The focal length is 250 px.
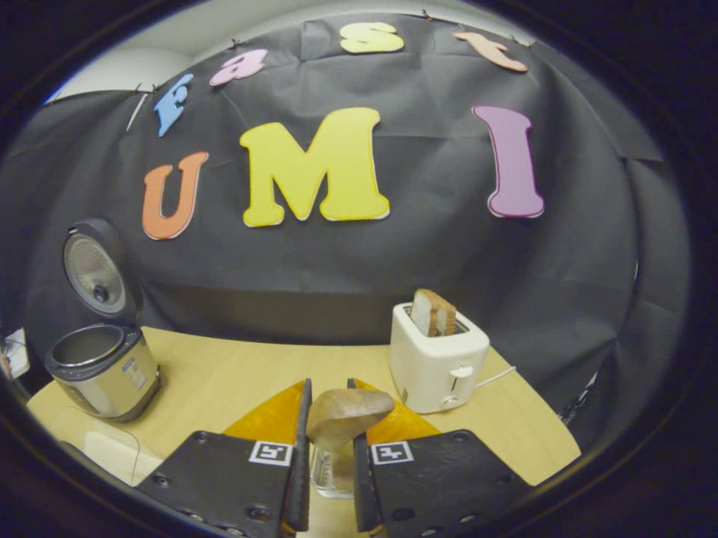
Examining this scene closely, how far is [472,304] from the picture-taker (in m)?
0.52

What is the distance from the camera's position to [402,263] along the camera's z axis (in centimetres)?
51.8

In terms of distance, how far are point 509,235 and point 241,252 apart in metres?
0.64

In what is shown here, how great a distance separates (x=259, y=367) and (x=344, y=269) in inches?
12.55

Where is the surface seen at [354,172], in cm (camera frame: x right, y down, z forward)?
(-0.4, -23.7, 49.7)

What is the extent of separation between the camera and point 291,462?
52 millimetres

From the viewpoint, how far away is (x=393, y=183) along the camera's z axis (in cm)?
48.8

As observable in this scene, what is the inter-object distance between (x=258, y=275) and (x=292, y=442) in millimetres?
550

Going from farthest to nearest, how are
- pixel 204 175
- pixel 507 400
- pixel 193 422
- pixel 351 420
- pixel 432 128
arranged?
pixel 204 175
pixel 432 128
pixel 507 400
pixel 193 422
pixel 351 420

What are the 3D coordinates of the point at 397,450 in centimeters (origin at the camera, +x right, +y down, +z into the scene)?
(1.6, 6.8, 6.1)

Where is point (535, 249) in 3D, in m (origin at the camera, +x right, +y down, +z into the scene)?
(0.413, -0.062, 0.459)

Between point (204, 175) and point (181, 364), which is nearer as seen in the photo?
point (181, 364)

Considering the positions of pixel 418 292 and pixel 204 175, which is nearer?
pixel 418 292

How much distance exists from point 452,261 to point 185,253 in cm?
72.4

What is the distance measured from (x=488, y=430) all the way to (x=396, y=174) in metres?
0.57

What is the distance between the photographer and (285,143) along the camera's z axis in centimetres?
50.9

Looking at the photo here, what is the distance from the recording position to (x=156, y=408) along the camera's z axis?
0.27m

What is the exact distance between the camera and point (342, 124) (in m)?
0.48

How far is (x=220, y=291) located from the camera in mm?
586

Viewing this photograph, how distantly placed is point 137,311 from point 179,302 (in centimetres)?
31.7

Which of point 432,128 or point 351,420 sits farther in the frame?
point 432,128

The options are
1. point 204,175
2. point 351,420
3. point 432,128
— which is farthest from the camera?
point 204,175

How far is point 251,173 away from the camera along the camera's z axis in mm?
538
